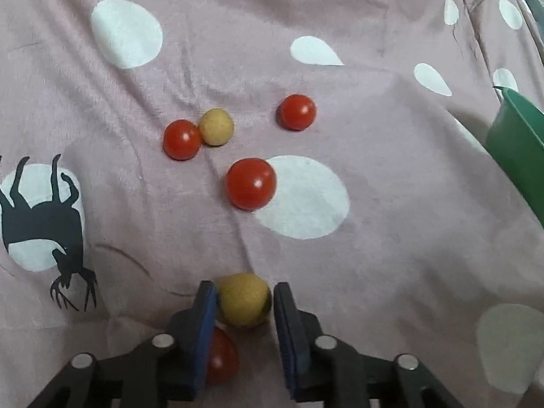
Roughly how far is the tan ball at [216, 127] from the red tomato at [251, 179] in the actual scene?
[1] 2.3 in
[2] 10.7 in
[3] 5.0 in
[1]
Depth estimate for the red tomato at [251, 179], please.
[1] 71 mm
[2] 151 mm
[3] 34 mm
[2]
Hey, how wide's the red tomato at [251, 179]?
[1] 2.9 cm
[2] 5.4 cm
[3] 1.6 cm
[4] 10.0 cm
[1]
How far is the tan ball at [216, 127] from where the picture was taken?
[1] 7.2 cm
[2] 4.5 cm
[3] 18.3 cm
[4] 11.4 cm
[3]
